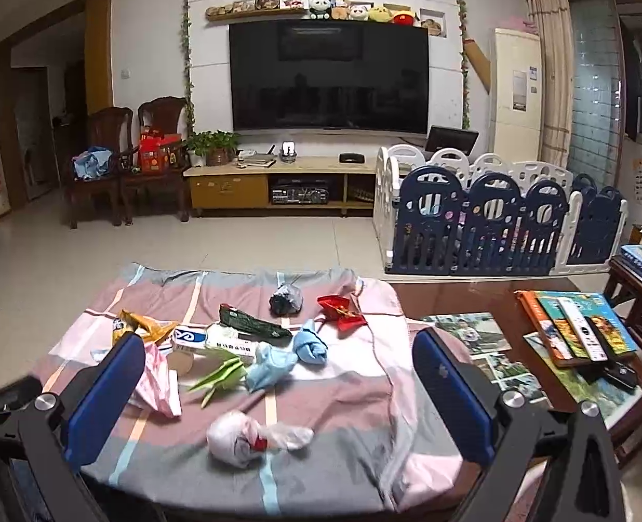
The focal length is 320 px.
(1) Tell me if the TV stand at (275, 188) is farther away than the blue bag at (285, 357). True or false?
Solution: true
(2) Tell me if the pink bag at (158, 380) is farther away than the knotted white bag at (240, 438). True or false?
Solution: true
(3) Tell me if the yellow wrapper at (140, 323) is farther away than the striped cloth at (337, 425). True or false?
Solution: true
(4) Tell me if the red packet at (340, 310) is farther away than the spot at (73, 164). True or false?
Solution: false
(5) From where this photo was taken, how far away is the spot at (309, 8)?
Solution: 198.2 centimetres
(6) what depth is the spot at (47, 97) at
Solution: 282.9 centimetres
